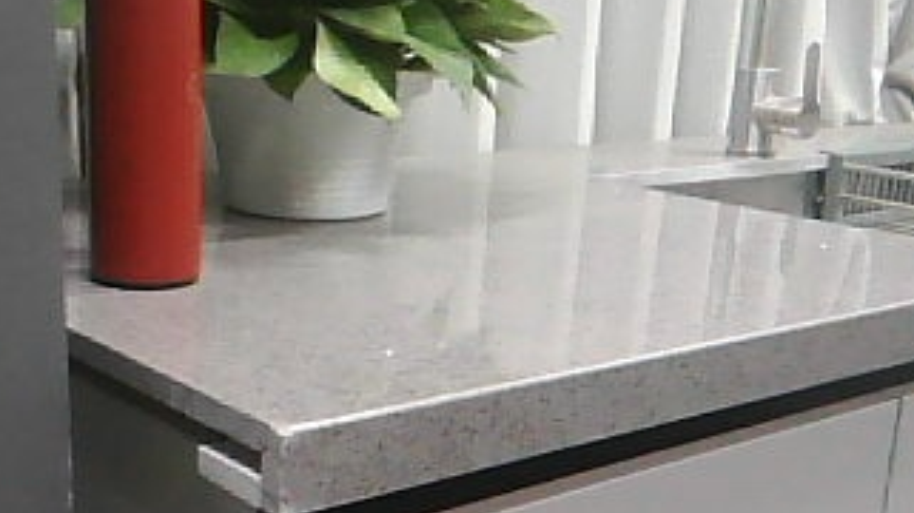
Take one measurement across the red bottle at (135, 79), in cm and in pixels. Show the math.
Actual span ≈ 7.4 cm
Opposite edges: (86, 79), (203, 79)
Span in the image = 203 − 86 = 117 px
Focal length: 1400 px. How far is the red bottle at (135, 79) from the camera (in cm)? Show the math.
Depth = focal length × actual span ÷ span in the image = 1400 × 7.4 ÷ 117 = 88.5 cm
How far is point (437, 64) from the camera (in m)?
1.20
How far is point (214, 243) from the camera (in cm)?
104.4
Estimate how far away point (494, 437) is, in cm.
73.7
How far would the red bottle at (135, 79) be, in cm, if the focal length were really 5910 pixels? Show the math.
Depth = focal length × actual span ÷ span in the image = 5910 × 7.4 ÷ 117 = 373.8 cm
